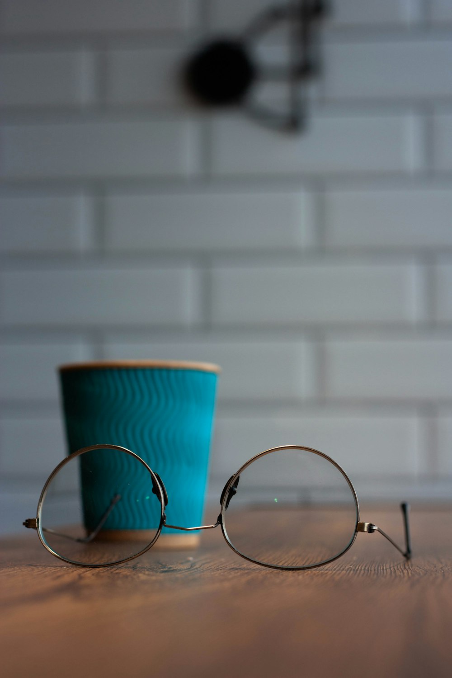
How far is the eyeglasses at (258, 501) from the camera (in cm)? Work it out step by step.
Edge pixels: (21, 523), (410, 528)
Real span ≈ 25.4 cm
Apparent span = √((410 − 21)² + (528 − 523)²) = 389 px
Focal length ≈ 620 px
Depth = focal length × real span / apparent span = 620 × 25.4 / 389 = 40.5 cm
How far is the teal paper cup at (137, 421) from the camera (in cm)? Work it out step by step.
Edge pixels: (171, 361), (171, 524)
Real span ≈ 11.5 cm
Apparent span = 524 − 361 = 163 px
Depth = focal length × real span / apparent span = 620 × 11.5 / 163 = 43.7 cm
